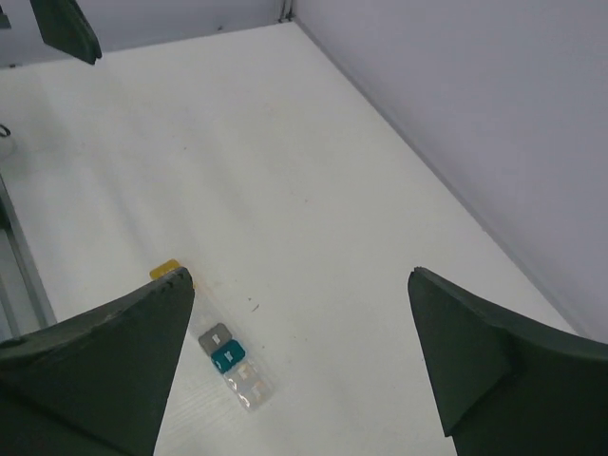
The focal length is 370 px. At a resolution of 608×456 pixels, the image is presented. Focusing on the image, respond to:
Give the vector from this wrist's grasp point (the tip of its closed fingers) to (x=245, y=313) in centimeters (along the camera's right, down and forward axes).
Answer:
(-8.5, 10.3, 38.5)

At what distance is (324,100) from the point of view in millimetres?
813

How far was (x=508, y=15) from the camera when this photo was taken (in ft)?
1.85

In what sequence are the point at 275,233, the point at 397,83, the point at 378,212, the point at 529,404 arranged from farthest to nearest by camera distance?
1. the point at 397,83
2. the point at 378,212
3. the point at 275,233
4. the point at 529,404

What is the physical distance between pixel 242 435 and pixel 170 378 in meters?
0.39

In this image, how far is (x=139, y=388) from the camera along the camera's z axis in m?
0.10

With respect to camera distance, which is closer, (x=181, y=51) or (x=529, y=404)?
(x=529, y=404)

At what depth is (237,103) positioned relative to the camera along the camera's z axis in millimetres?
750

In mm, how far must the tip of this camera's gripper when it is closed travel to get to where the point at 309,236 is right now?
476

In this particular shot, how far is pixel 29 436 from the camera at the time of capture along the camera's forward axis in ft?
0.21

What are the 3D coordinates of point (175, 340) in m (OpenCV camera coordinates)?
(-0.045, 0.038, 0.127)

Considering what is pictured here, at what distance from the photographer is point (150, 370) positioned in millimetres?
107

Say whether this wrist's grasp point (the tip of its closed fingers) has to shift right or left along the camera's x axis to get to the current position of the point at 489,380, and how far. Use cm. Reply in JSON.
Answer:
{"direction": "right", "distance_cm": 4.4}

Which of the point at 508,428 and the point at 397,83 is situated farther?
the point at 397,83

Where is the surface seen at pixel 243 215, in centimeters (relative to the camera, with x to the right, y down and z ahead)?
(-10.3, -2.6, 61.9)

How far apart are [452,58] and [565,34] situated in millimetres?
183

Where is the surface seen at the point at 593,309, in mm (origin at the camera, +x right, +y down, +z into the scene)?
(499, 136, 635)

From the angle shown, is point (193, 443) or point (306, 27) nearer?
point (193, 443)

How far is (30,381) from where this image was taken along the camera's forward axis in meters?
0.06

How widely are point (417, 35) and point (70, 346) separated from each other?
2.596 feet

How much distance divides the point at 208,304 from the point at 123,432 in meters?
0.45

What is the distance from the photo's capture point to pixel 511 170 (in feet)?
2.15

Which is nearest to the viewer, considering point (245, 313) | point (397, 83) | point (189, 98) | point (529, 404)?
point (529, 404)

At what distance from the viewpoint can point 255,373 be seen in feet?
1.57

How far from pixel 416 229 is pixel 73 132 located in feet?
2.06

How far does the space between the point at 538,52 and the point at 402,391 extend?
21.36 inches

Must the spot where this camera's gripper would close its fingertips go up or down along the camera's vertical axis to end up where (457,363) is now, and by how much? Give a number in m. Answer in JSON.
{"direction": "down", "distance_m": 0.020}
